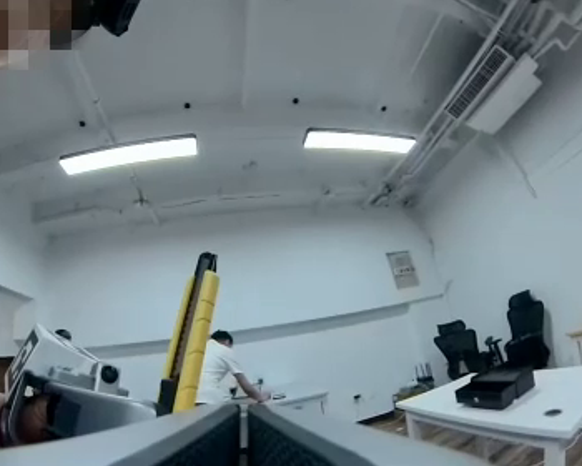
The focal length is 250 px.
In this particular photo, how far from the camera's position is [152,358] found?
7.566 ft

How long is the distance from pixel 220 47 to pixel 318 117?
3.731 ft

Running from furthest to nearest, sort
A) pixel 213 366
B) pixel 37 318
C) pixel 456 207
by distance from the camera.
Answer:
pixel 456 207
pixel 37 318
pixel 213 366

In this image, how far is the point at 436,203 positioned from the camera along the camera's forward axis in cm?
360.3

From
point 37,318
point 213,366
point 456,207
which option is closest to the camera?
point 213,366

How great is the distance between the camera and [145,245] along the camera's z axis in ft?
9.227

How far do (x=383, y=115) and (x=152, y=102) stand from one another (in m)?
2.392

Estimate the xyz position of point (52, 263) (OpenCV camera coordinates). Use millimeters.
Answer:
(-3080, 272, 2396)

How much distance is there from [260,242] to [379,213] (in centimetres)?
187.8

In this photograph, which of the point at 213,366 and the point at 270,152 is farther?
the point at 270,152

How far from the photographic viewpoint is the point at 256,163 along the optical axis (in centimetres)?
292.7

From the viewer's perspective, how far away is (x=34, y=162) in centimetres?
174.0

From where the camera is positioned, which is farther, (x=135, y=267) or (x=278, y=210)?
(x=278, y=210)

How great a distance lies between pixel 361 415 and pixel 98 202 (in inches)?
161.74

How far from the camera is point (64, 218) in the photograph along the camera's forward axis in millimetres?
2378

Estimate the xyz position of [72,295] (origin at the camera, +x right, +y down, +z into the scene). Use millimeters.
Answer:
(-2653, 673, 2308)

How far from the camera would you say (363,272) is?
3341mm

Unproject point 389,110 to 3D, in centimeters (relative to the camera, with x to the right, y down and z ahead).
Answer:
(112.6, -137.8, 279.5)

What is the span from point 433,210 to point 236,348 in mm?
3328

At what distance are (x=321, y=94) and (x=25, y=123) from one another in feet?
9.367

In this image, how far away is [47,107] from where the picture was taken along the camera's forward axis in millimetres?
1570

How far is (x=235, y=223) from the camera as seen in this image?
322.2cm

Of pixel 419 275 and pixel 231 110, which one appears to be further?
pixel 419 275
